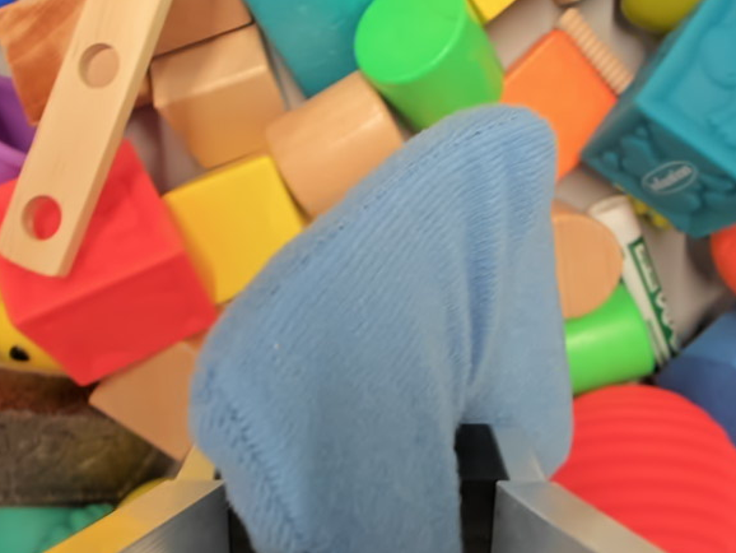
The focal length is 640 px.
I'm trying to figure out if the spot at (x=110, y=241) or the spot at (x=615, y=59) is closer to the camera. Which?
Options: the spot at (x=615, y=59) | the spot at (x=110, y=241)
the spot at (x=110, y=241)
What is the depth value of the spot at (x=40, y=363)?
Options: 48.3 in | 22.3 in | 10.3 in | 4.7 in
10.3 in
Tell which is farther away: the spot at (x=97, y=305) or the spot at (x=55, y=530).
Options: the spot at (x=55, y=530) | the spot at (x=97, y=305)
the spot at (x=55, y=530)
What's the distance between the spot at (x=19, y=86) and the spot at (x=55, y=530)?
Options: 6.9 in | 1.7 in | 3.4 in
6.9 in
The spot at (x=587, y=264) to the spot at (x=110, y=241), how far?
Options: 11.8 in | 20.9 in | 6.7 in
6.7 in
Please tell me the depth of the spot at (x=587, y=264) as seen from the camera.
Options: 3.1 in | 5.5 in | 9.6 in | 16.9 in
9.6 in
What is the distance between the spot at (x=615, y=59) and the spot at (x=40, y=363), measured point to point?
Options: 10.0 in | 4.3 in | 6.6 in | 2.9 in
10.0 in
